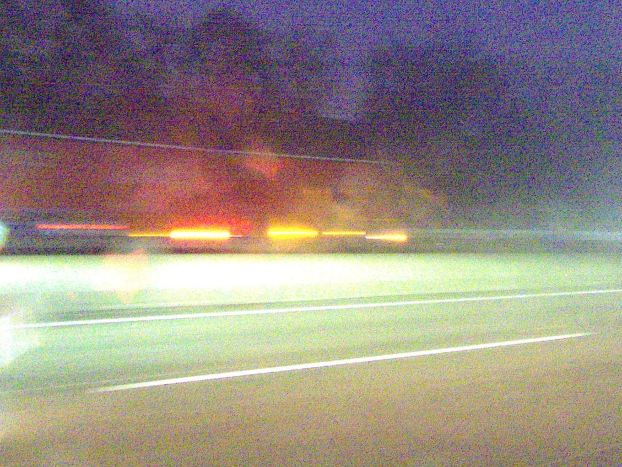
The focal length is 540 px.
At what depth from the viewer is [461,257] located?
13.2 metres

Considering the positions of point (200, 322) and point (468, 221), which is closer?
point (200, 322)

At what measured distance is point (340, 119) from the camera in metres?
59.2

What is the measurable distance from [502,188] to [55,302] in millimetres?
46866

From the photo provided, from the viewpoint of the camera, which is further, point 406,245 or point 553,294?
point 406,245

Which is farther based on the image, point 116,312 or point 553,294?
point 553,294

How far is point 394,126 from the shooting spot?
61.4 metres

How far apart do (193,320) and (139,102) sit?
4705 cm

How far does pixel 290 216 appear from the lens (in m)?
24.4

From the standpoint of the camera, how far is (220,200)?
23270 mm

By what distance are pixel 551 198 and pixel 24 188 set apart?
45.3 m

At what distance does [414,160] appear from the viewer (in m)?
26.5

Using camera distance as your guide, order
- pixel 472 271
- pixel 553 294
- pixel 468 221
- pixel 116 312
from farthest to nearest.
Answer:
pixel 468 221
pixel 472 271
pixel 553 294
pixel 116 312

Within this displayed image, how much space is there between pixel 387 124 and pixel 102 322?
180 ft

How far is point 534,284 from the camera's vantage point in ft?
45.4

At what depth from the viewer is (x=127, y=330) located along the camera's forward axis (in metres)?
7.95

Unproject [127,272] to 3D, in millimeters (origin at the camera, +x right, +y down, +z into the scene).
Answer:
(-3254, 666, 10457)

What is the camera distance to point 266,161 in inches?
942

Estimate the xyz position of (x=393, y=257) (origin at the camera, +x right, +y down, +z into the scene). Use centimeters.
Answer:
(192, 54, 1251)

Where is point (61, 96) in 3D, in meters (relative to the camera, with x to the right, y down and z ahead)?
(-18.02, -9.72, 43.31)

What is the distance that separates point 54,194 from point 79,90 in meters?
23.9

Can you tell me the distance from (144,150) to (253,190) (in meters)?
5.20

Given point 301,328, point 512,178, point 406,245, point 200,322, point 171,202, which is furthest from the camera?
point 512,178
